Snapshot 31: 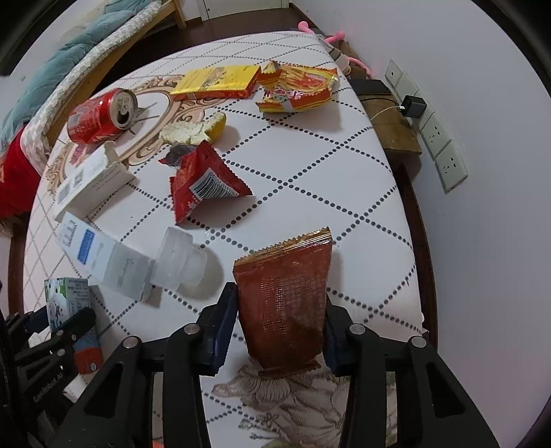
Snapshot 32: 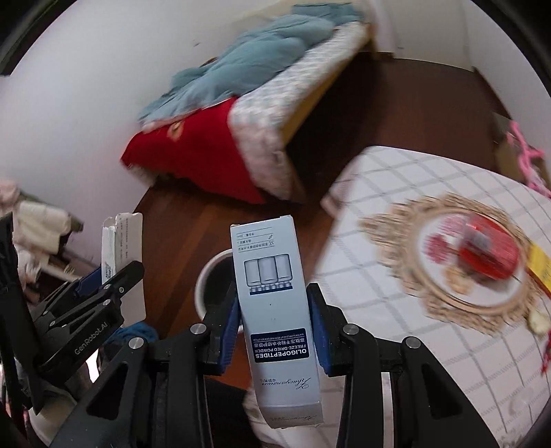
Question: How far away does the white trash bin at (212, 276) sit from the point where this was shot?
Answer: It's 63.4 cm away.

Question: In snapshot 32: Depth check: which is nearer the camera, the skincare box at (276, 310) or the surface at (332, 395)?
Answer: Should be the skincare box at (276, 310).

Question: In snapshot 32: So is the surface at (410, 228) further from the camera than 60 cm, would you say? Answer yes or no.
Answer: no

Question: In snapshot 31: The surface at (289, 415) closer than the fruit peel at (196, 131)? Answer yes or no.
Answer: yes

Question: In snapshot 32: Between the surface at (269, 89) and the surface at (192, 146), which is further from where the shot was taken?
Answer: The surface at (192, 146) lies farther out.

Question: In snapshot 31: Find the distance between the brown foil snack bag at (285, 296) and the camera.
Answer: 9.7 cm or so.

